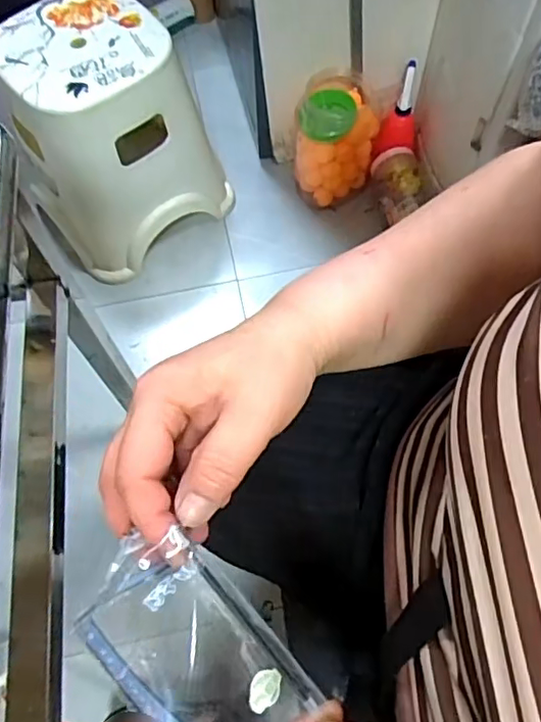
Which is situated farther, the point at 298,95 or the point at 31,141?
the point at 298,95

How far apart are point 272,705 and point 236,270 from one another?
1.036m

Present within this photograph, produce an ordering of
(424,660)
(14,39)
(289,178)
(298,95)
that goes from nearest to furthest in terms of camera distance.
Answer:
(424,660) → (14,39) → (298,95) → (289,178)

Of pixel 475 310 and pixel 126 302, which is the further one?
pixel 126 302

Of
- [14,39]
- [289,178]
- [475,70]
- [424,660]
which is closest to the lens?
[424,660]

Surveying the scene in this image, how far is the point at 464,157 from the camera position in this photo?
47.02 inches

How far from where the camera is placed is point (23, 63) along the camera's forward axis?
925mm

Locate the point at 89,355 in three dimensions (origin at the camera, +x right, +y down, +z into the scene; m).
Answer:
(-0.218, -0.006, 0.706)

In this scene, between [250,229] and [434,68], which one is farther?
[250,229]

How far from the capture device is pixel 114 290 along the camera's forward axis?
1.156m

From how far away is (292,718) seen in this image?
0.239m

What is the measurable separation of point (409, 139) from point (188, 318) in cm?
57.4

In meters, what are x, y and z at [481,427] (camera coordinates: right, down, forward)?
(0.075, 0.024, 0.208)

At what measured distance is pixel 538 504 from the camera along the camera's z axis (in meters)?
0.181

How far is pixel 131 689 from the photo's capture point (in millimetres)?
218

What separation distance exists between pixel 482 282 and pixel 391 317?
5.5 cm

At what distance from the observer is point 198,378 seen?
24.8cm

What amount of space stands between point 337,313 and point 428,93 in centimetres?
99.1

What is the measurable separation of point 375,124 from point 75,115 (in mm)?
550

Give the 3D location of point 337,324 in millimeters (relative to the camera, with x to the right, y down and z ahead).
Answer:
(32, -18, 284)

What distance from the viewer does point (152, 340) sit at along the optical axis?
113.4 cm

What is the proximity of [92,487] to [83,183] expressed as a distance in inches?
20.02

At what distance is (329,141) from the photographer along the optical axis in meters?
1.075
